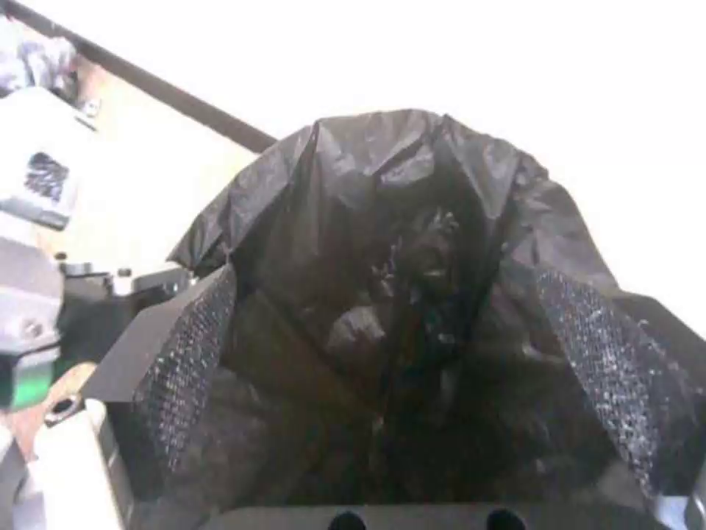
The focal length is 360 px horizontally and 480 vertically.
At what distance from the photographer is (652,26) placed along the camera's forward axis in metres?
0.336

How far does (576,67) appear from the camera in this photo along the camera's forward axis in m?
0.383

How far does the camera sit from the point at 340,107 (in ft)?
1.963

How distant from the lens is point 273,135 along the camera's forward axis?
0.740 meters

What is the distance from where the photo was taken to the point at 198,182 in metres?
0.764

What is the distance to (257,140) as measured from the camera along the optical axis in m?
0.779
